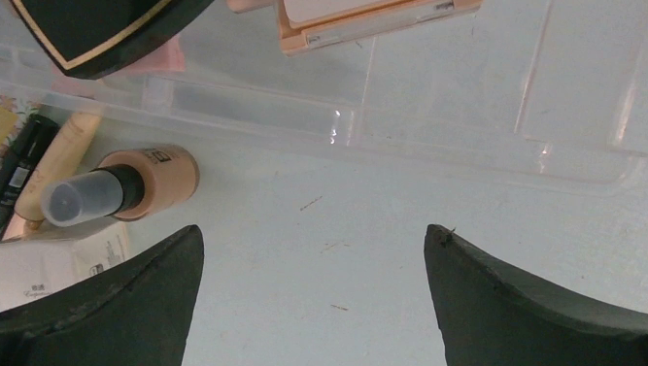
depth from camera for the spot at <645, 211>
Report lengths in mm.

230

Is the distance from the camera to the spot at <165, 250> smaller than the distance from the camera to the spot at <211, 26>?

yes

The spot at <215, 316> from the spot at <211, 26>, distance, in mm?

179

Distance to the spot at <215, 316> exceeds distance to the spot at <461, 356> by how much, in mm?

157

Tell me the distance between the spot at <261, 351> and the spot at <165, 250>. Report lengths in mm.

178

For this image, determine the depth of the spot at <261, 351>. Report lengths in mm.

268

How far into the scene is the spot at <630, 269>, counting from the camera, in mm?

236

